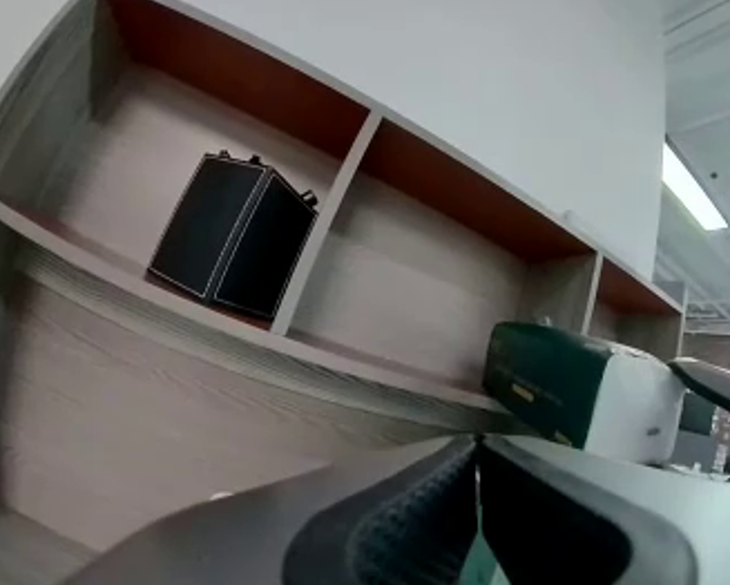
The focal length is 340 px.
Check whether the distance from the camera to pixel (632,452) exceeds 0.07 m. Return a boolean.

True

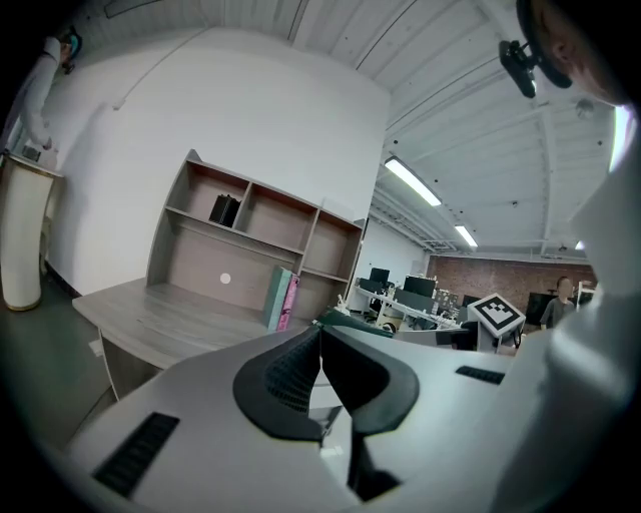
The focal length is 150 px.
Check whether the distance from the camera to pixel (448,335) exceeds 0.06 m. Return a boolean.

True

